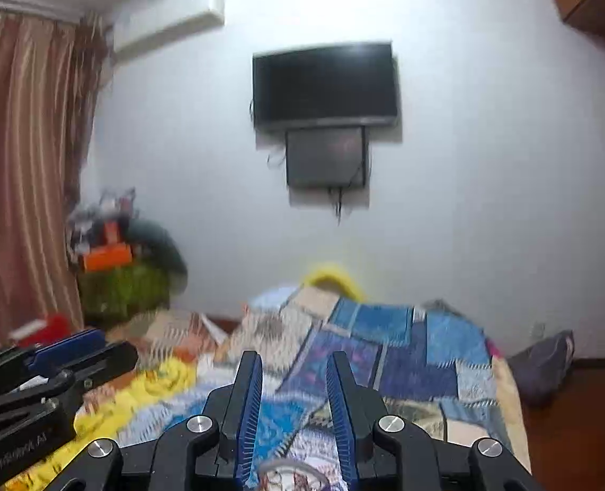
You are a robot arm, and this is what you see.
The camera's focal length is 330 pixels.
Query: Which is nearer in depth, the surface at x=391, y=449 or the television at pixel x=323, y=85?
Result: I'd say the surface at x=391, y=449.
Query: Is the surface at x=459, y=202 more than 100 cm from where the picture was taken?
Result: Yep.
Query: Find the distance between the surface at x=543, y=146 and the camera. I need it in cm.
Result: Roughly 128.1 cm.
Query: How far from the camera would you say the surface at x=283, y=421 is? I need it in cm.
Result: Estimated at 51.7 cm.
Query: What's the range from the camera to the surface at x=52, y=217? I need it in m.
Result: It's 1.612 m away.
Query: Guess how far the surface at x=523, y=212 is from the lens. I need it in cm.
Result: 137.8 cm or so.
